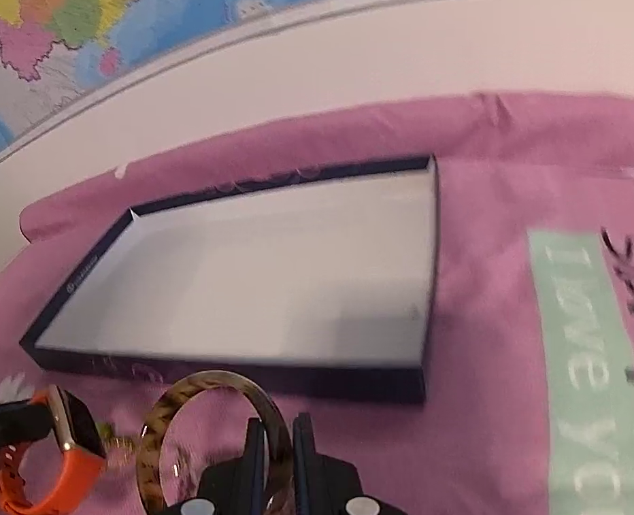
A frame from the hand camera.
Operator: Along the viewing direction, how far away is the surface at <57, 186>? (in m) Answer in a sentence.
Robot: It's about 0.560 metres away.
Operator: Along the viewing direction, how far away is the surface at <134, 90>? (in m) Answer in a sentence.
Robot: It's about 0.429 metres away.
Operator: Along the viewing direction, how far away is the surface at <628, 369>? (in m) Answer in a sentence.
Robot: It's about 0.151 metres away.
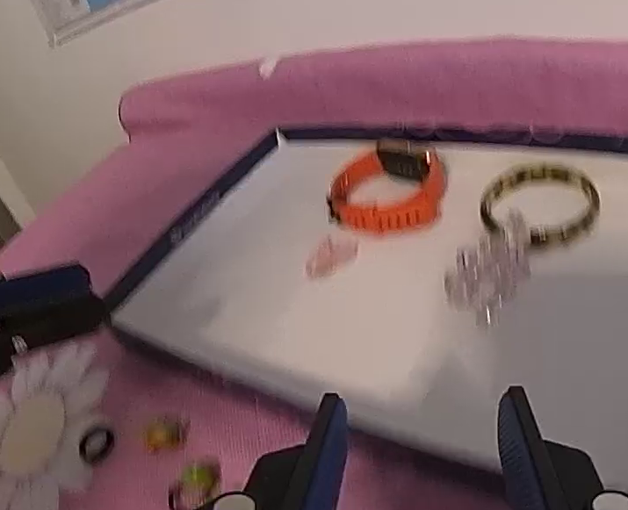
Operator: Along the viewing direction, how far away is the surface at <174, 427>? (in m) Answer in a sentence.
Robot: It's about 0.238 metres away.
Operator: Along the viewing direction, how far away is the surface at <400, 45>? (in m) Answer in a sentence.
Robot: It's about 0.397 metres away.
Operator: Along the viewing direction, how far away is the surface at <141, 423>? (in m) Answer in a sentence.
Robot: It's about 0.255 metres away.
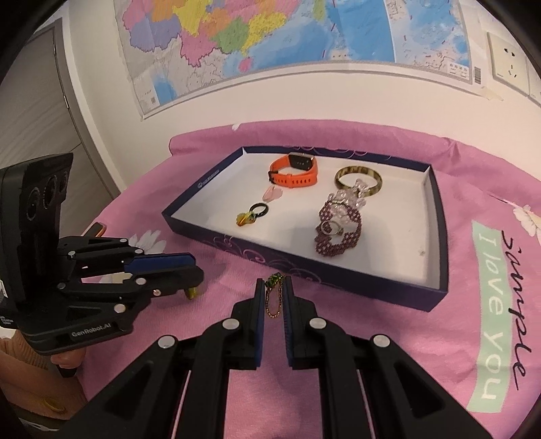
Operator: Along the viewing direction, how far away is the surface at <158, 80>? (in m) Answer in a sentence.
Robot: It's about 0.419 metres away.
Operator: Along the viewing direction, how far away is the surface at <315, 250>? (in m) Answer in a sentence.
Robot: It's about 0.185 metres away.
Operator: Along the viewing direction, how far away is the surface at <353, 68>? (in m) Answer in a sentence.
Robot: It's about 0.234 metres away.
